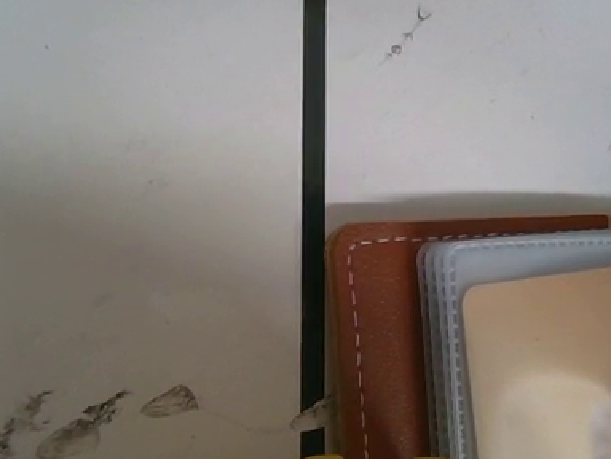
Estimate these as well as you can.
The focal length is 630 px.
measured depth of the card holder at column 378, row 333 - 9.3 cm.
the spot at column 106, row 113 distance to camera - 8.8 cm.
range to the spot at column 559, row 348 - 9.7 cm.
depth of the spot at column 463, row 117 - 11.0 cm.
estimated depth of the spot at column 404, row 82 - 10.6 cm.
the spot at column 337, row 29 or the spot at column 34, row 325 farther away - The spot at column 337, row 29.
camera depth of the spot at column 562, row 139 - 11.8 cm.
